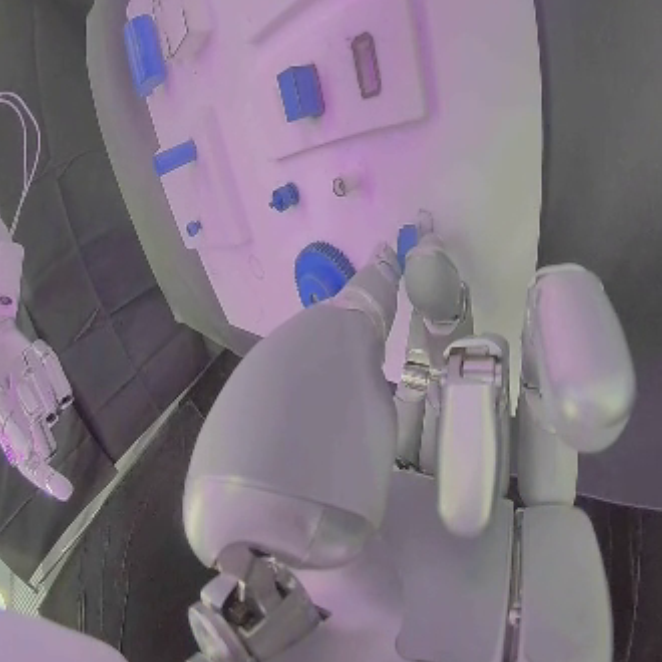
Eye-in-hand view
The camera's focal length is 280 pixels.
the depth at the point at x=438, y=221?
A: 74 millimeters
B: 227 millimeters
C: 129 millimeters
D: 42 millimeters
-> C
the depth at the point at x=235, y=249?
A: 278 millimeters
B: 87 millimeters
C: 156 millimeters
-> A
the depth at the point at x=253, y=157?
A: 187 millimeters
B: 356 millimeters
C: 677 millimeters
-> A
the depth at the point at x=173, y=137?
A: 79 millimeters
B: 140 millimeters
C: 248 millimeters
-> C
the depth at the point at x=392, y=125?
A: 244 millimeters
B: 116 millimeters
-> B
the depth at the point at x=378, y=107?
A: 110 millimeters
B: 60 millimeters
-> A
